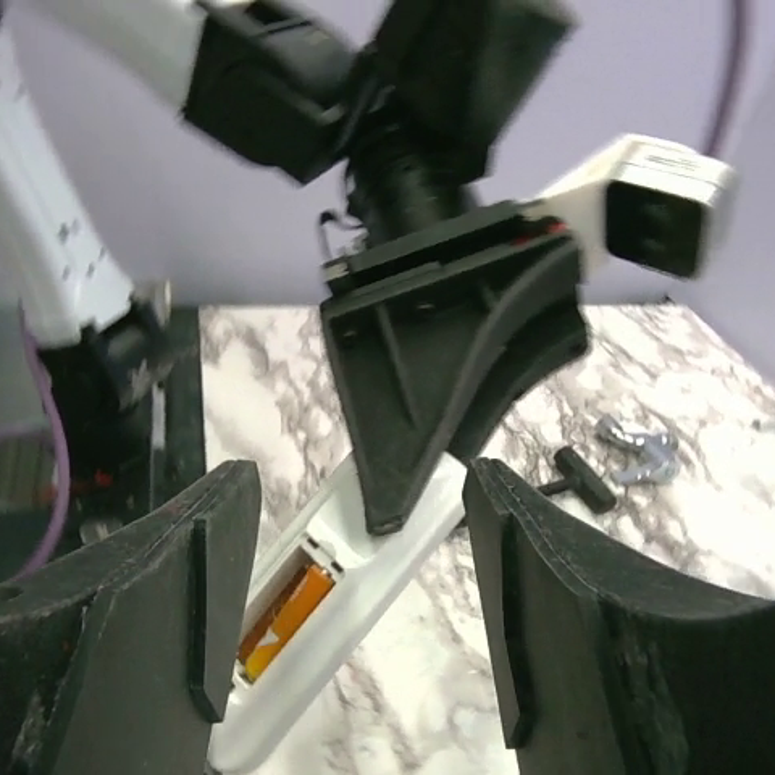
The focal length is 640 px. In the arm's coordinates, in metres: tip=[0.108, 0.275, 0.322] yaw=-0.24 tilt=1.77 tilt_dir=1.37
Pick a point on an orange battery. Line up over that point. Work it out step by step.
Orange battery: at (307, 590)
Going straight down, the gripper lands at: (317, 676)
Error right in the image ≈ -0.007 m
Error up in the image ≈ 0.023 m
Image right, in the arm's axes = (cos(yaw), sin(yaw)) = (cos(-0.24), sin(-0.24)) = (0.971, -0.238)
Image up, in the arm's axes = (-sin(yaw), cos(yaw)) = (0.238, 0.971)
Move = error right × image right + error up × image up = -0.007 × (0.971, -0.238) + 0.023 × (0.238, 0.971) = (-0.001, 0.024) m
Goal = tip + move = (0.108, 0.275) + (-0.001, 0.024) = (0.107, 0.299) m
Length of the move = √((-0.001)² + 0.024²) = 0.024 m
Lined up before the move (within 0.02 m)? 0.024 ≥ 0.02, so no
